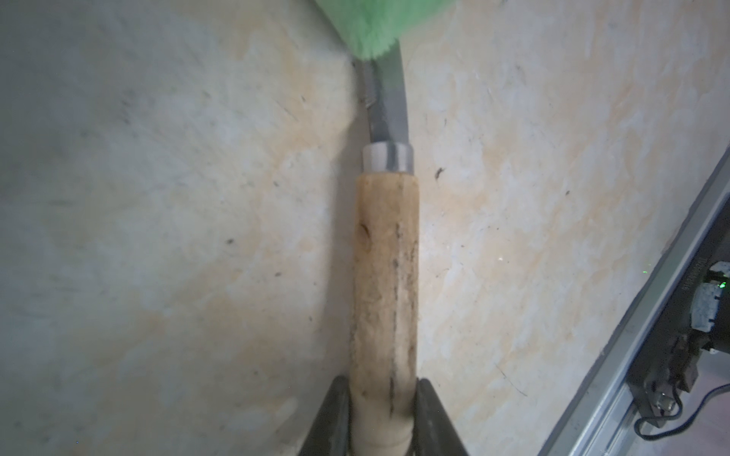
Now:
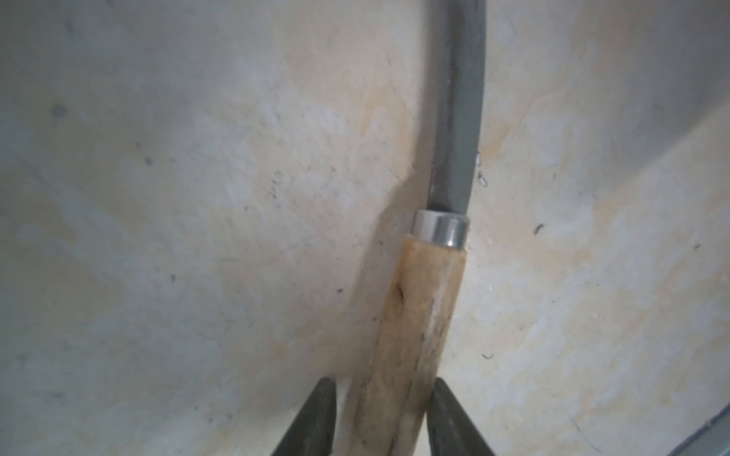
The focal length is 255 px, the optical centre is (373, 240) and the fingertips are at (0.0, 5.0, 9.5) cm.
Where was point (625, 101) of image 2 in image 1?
[493, 59]
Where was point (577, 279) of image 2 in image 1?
[480, 223]
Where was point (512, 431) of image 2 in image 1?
[444, 387]
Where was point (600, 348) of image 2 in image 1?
[510, 290]
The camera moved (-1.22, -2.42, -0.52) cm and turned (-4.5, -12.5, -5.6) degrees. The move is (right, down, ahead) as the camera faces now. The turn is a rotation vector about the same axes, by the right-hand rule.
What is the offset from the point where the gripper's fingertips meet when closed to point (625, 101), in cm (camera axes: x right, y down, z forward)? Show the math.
Same point in image 1: (493, 59)
Lens distortion: small
Without the rotation = (493, 59) rotated by (4.5, 12.5, 5.6) degrees = (606, 13)
Shift in y = 13 - 101 = -88 px
Pixels from centre = 13 - 240 = -227 px
Depth = (focal length * move down - pixels from centre * move ahead) / shift = (255 * (-2.42) - (-227) * (-0.52)) / (-88) = (-617.1 - 118.04) / (-88) = -735.14 / (-88) = 8.4 cm
Right of the camera: about 8.3 cm
Down from the camera: about -4.3 cm
Offset = (right, down, depth) - fingertips = (8.3, -4.3, 8.4) - (0.0, 5.0, 9.5) = (8.3, -9.3, -1.1) cm
Would the fingertips close on that exact spot? no
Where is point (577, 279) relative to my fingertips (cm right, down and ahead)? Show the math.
Same point in image 1: (480, 223)
Lens distortion: small
Without the rotation = (480, 223) rotated by (4.5, 12.5, 5.6) degrees = (557, 214)
Shift in y = 214 - 279 = -65 px
Pixels from centre = 214 - 240 = -26 px
Depth = (focal length * move down - pixels from centre * move ahead) / shift = (255 * (-2.42) - (-26) * (-0.52)) / (-65) = (-617.1 - 13.52) / (-65) = -630.62 / (-65) = 9.7 cm
Right of the camera = (x - centre x) * depth / focal length = (577 - 373) * 9.7 / 255 = 7.8 cm
Down from the camera = (y - centre y) * depth / focal length = (279 - 240) * 9.7 / 255 = 1.5 cm
Offset = (right, down, depth) - fingertips = (7.8, 1.5, 9.7) - (0.0, 5.0, 9.5) = (7.8, -3.5, 0.2) cm
Would the fingertips close on that exact spot? no
